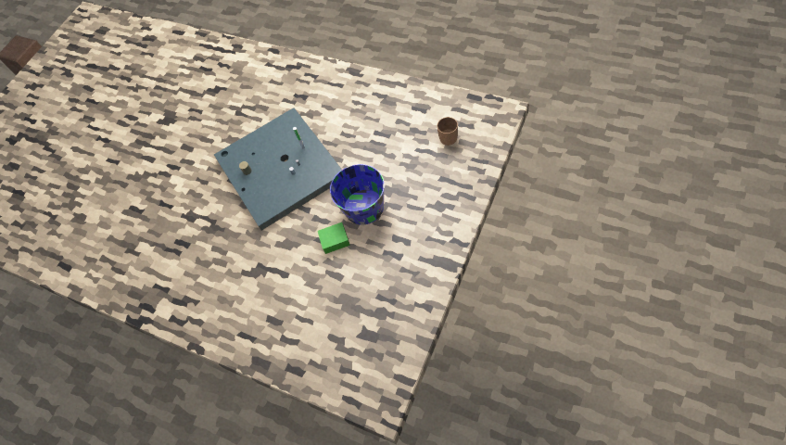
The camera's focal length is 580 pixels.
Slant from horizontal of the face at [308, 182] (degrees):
0
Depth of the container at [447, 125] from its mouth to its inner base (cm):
3.2
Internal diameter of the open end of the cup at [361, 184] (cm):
8.8
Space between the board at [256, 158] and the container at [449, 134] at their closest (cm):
18.1
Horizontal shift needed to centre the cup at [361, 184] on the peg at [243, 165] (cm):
23.2
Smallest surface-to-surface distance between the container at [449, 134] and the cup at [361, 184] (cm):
14.2
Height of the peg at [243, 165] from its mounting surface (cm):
2.0
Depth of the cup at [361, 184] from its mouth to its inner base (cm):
6.3
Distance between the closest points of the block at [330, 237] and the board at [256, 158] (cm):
7.4
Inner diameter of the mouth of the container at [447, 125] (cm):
3.4
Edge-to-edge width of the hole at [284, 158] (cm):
1.7
